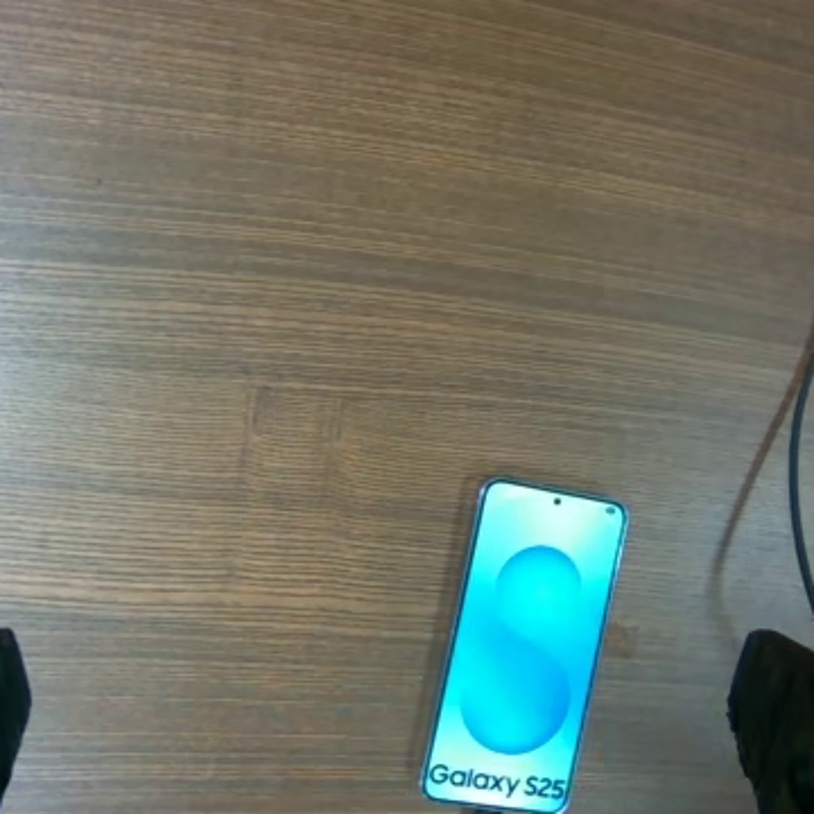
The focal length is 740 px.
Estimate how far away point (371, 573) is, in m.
0.323
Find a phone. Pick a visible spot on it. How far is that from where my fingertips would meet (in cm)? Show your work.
Where the fingertips would meet: at (380, 668), depth ≈ 9.5 cm
Phone: at (550, 534), depth ≈ 32.7 cm
Forward = object depth − fingertip depth = 32.7 − 9.5 = 23.2 cm
Right of the fingertips ≈ 7.4 cm
Down from the fingertips ≈ 2.2 cm
Total distance = √(forward² + right² + down²) = √(23.2² + 7.4² + 2.2²) = 24.5 cm
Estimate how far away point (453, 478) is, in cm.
32.9
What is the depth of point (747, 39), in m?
0.352
